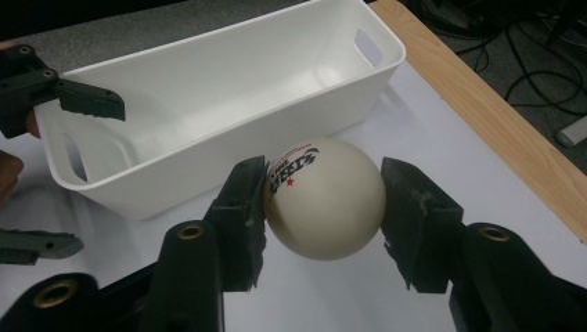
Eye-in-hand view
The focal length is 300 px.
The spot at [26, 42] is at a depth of 47 inches.
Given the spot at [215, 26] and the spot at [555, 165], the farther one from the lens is the spot at [215, 26].
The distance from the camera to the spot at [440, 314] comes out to 10 inches.
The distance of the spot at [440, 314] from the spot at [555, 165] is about 10 inches.
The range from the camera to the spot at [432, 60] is 16 inches.
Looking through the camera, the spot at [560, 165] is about 14 inches away.
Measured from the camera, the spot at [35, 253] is 6 inches away.
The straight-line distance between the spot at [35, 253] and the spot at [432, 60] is 18 inches.
